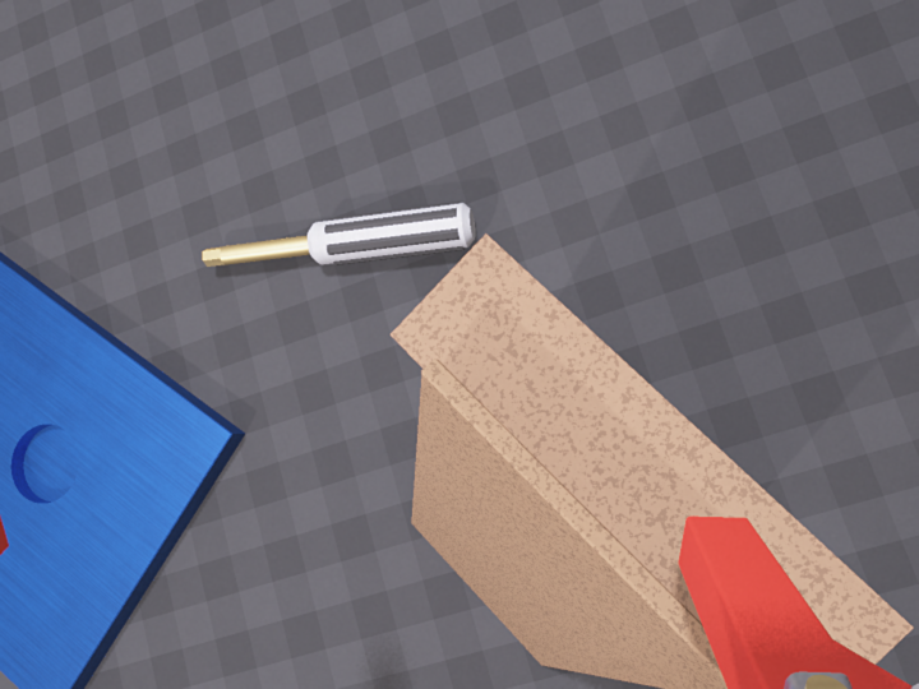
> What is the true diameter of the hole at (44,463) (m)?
0.04
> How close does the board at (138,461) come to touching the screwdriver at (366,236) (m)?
0.06
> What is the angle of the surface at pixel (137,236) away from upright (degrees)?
90
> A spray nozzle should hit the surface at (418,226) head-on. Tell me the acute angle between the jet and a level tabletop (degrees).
81
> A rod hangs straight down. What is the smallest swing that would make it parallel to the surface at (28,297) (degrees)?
90
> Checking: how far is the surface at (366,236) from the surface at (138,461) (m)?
0.15
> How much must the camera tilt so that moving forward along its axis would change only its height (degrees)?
14
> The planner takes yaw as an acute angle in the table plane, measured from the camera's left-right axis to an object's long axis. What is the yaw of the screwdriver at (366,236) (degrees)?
4
